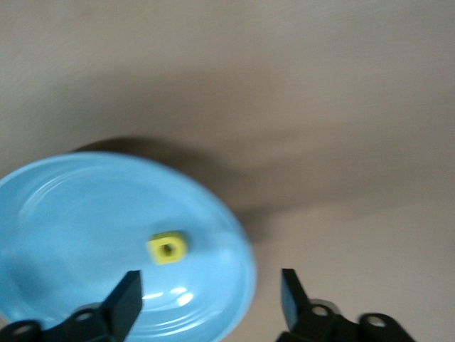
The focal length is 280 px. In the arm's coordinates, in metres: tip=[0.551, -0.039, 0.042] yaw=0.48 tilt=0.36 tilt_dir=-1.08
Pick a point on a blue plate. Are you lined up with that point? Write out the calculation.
Blue plate: at (221, 235)
Going straight down, the gripper lands at: (215, 234)
Error right in the image ≈ 0.005 m
Error up in the image ≈ -0.001 m
Image right, in the arm's axes = (cos(yaw), sin(yaw)) = (cos(0.48), sin(0.48)) = (0.887, 0.462)
Image up, in the arm's axes = (-sin(yaw), cos(yaw)) = (-0.462, 0.887)
Move = error right × image right + error up × image up = 0.005 × (0.887, 0.462) + (-0.001) × (-0.462, 0.887) = (0.005, 0.001) m
New position = tip + move = (0.551, -0.039) + (0.005, 0.001) = (0.556, -0.038) m
Length of the move = √(0.005² + 0.001²) = 0.005 m
Lined up (within 0.02 m)? 0.005 < 0.02, so yes
